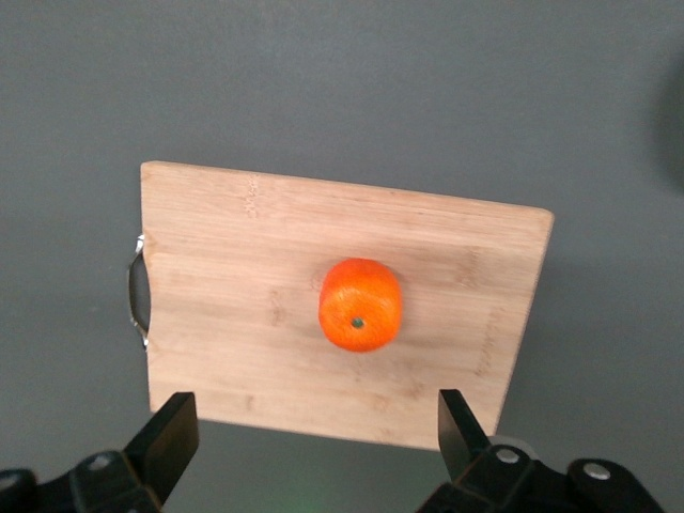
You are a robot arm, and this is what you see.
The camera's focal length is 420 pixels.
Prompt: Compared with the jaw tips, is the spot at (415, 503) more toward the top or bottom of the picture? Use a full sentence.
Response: The spot at (415, 503) is nearer the bottom of the picture than the jaw tips.

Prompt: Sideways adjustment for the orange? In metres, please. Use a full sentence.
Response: The TCP must translate sideways to align with the orange, by 0.020m to the right.

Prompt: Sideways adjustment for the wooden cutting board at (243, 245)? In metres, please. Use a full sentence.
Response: The TCP must translate sideways to align with the wooden cutting board, by 0.075m to the left.

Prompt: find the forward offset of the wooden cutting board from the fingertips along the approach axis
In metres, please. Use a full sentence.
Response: Along the gripper's pointing direction, the wooden cutting board lies ahead of the fingertips by 0.186m.

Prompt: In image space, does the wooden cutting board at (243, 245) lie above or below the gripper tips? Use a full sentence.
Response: The wooden cutting board at (243, 245) appears above the gripper tips in the image.

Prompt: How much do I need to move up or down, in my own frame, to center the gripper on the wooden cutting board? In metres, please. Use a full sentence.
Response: In the eye-in-hand camera, the up/down gap between the gripper's aim and the wooden cutting board is 0.059m up.

